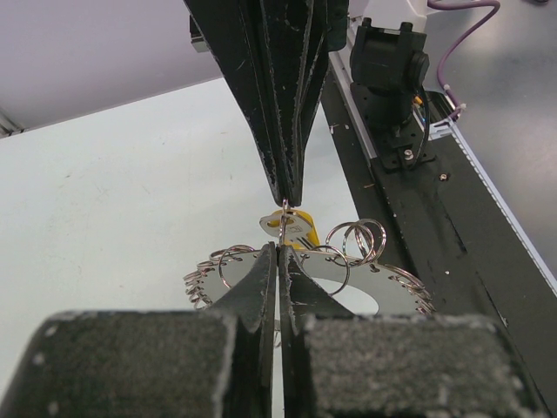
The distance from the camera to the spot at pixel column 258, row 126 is 0.146 m.
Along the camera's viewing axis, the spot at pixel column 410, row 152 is 0.463 m out.
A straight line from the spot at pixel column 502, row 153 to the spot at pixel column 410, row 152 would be 0.116 m long.
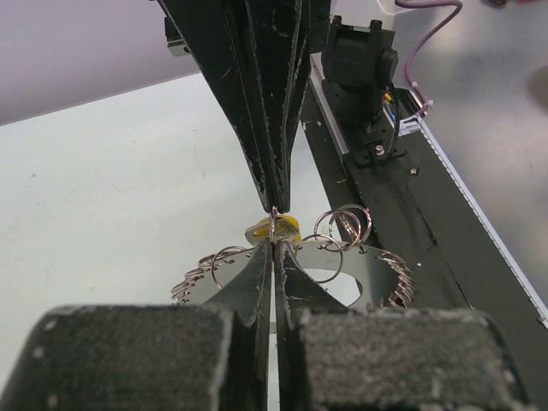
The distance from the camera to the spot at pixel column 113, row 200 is 0.512 m.
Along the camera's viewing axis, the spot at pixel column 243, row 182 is 0.490 m out.
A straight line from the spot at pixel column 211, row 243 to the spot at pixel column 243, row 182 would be 0.104 m long.
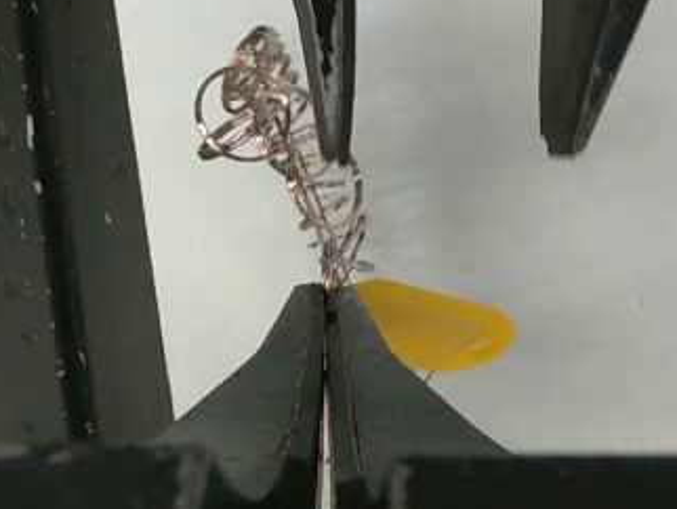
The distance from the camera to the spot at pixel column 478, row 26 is 0.360 m.
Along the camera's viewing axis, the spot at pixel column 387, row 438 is 0.081 m out.
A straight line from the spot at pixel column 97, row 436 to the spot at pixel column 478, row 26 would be 0.238 m long.
